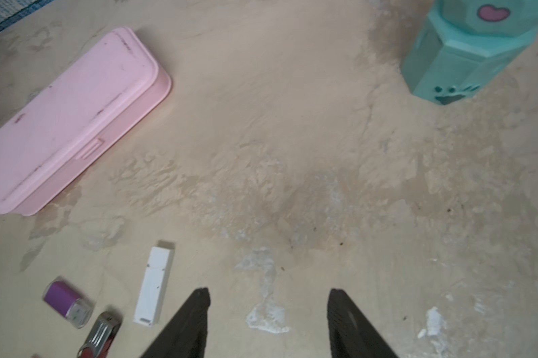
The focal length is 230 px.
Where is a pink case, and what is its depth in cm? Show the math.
Position in the image: (68, 125)
Edge pixels: (39, 94), (96, 158)
Size in the image = √((96 - 39)² + (158 - 94)²) = 86 px
Real size ≈ 8.9 cm
Distance from the camera = focal length · real size / size in the image = 230 · 8.9 / 86 = 23.8 cm
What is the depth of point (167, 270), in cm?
19.3
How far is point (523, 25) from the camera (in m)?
0.120
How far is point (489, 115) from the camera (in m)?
0.176
